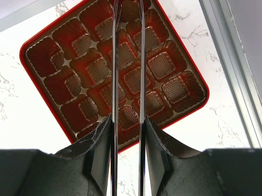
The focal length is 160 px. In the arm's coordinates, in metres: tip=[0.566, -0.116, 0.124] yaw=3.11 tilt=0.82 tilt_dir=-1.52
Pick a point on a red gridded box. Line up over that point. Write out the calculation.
Red gridded box: pixel (61, 81)
Going straight down, the gripper lands at: (134, 108)
Offset right in the image ≈ -0.109 m
Offset up in the image ≈ 0.042 m
Image right, in the arm's axes = (cos(yaw), sin(yaw)) = (cos(3.11), sin(3.11)) = (-1.000, 0.032)
Image up, in the arm's axes = (-sin(yaw), cos(yaw)) = (-0.032, -1.000)
Move = offset right · image right + offset up · image up = -0.109 · (-1.000, 0.032) + 0.042 · (-0.032, -1.000) = (0.108, -0.045) m
Goal = tip + move = (0.566, -0.116) + (0.108, -0.045) = (0.674, -0.161) m
Distance to move = √(0.108² + (-0.045)²) = 0.117 m
Lined up to begin with (within 0.02 m)? 0.117 ≥ 0.02, so no
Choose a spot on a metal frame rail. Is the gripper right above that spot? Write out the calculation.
Metal frame rail: pixel (229, 61)
Going straight down, the gripper lands at: (134, 108)
Offset right in the image ≈ 0.146 m
Offset up in the image ≈ 0.073 m
Image right, in the arm's axes = (cos(yaw), sin(yaw)) = (cos(3.11), sin(3.11)) = (-1.000, 0.032)
Image up, in the arm's axes = (-sin(yaw), cos(yaw)) = (-0.032, -1.000)
Move = offset right · image right + offset up · image up = 0.146 · (-1.000, 0.032) + 0.073 · (-0.032, -1.000) = (-0.148, -0.068) m
Goal = tip + move = (0.566, -0.116) + (-0.148, -0.068) = (0.418, -0.184) m
Distance to move = √((-0.148)² + (-0.068)²) = 0.163 m
Lined up (within 0.02 m)? 0.163 ≥ 0.02, so no
